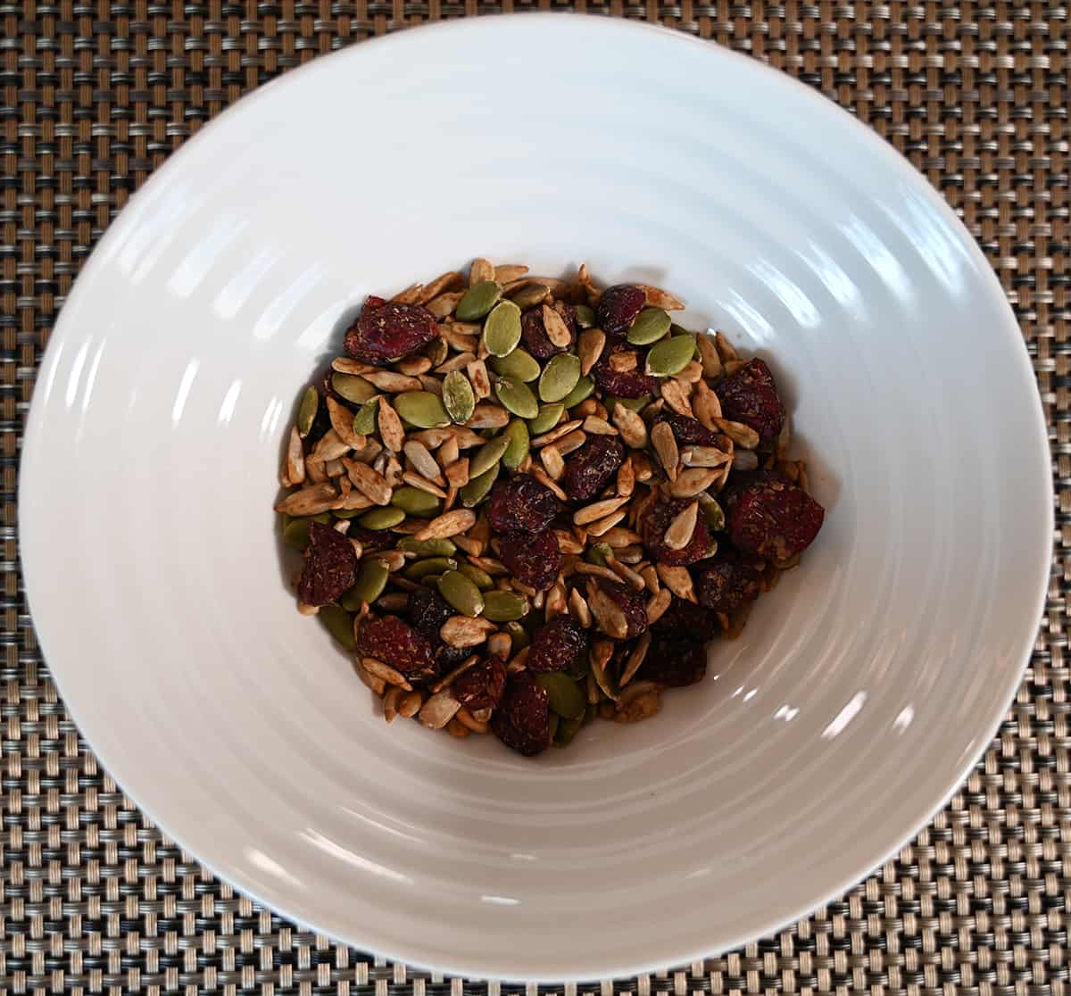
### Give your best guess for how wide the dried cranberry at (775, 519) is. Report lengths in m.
0.017

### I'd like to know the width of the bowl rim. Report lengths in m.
0.191

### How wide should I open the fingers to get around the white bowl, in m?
0.200

